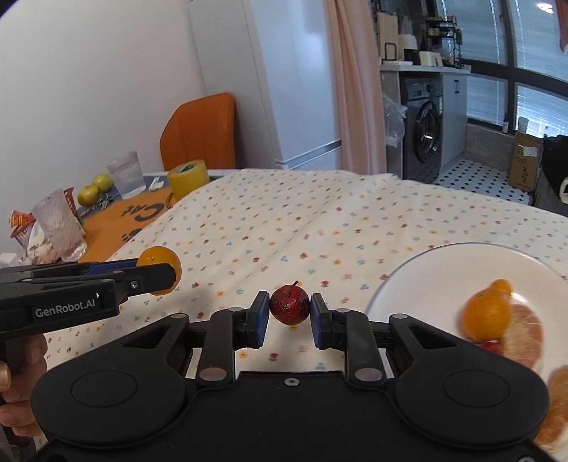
Prompt: how far away is the tangerine @ x=488, y=315 from the camera in this shot
A. 456 millimetres B. 141 millimetres C. 254 millimetres D. 79 millimetres
Response: B

Prompt: how far away is the small red apple @ x=289, y=305 from the camera in this shot
A. 78 millimetres B. 132 millimetres C. 46 millimetres D. 27 millimetres
Response: B

Prompt: how far away is pixel x=363, y=37 from the camera in this shot
A. 1763 millimetres B. 867 millimetres C. 427 millimetres
Response: B

Prompt: how far away is pixel x=314, y=28 from the camera in this shot
A. 1336 millimetres B. 800 millimetres C. 2231 millimetres
Response: B

Prompt: how far away is the white plate @ x=426, y=281 from the camera in this shot
A. 328 millimetres B. 559 millimetres C. 953 millimetres D. 192 millimetres
Response: D

